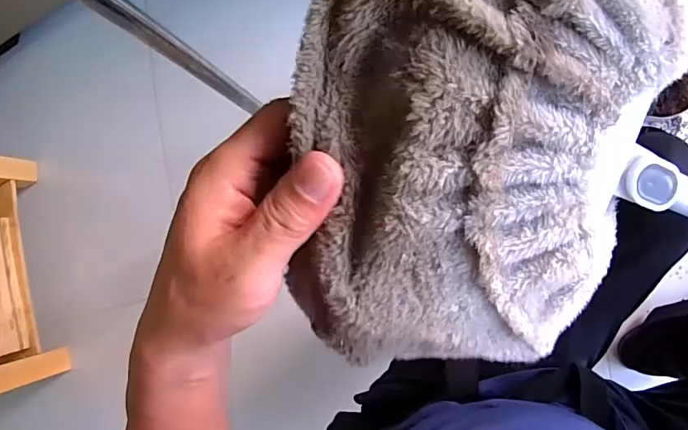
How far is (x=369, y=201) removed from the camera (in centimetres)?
20.9

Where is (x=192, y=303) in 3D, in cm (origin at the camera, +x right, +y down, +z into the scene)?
(-6.7, 3.7, 21.3)

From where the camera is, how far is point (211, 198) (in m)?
0.22

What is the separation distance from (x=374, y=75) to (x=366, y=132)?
0.02 metres

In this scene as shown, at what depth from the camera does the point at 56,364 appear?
0.92 m

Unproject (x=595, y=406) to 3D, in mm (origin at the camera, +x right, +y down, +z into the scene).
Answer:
(240, 178, 417)

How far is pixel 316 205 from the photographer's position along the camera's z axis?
201mm

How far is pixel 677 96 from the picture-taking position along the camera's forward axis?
0.76 metres

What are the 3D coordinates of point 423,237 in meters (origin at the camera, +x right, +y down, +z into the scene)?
(0.032, 0.009, 0.205)

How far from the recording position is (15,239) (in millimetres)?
1010

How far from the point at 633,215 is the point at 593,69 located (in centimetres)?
21.0

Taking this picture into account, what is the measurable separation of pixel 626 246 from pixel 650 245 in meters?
0.03

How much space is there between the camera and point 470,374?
1.457 ft

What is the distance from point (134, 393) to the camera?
267 mm

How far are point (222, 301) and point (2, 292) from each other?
1.03m

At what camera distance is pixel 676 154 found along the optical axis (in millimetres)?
420
